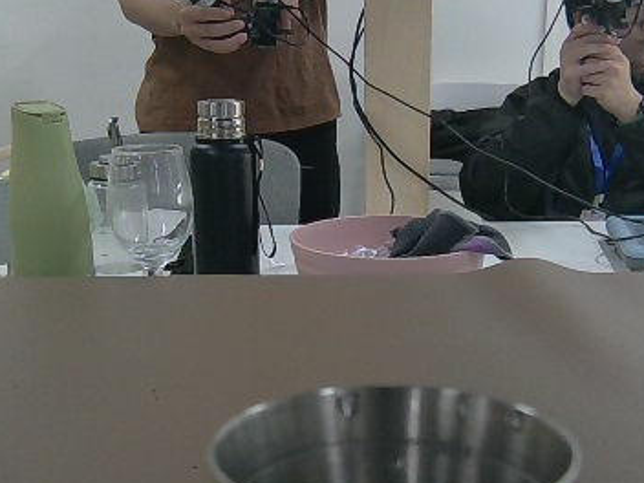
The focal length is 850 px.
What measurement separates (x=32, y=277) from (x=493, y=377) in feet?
1.43

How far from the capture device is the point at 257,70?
62.79 inches

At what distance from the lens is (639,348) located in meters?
0.51

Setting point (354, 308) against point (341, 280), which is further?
point (341, 280)

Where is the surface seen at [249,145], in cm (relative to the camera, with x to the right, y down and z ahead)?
(-7.5, -9.9, 88.3)

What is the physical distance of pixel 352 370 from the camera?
1.572 feet

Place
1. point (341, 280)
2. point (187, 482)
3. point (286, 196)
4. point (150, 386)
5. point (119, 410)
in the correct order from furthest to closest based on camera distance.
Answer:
point (286, 196), point (341, 280), point (150, 386), point (119, 410), point (187, 482)

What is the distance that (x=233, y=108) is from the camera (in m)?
0.87

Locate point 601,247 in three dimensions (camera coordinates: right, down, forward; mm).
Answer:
(390, 9, 1194)

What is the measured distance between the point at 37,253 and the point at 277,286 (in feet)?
0.74

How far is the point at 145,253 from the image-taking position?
759mm

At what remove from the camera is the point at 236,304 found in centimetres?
60.1

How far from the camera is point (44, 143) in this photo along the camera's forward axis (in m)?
0.71

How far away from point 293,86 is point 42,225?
3.128 ft

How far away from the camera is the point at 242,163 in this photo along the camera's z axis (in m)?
0.87

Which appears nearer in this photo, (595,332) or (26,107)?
(595,332)

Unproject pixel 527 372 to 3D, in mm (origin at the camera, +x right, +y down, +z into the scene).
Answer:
(115, 73, 473)

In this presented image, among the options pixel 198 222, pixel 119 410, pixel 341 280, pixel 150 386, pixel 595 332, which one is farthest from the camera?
pixel 198 222

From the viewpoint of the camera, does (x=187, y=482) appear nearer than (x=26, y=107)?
Yes

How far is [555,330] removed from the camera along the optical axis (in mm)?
540

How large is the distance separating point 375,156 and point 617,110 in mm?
421

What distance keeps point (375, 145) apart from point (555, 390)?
0.83 m

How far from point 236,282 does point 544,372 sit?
0.27m
